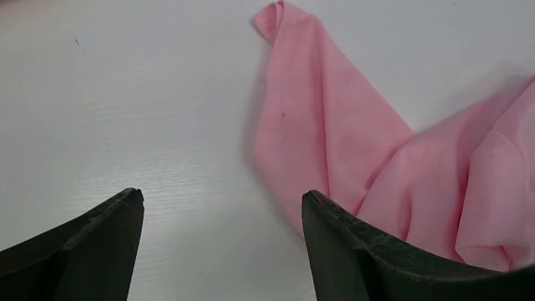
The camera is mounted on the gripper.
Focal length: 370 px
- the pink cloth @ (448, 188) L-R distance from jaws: 17.7 cm to the right
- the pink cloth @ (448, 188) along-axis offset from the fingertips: 8.3 cm
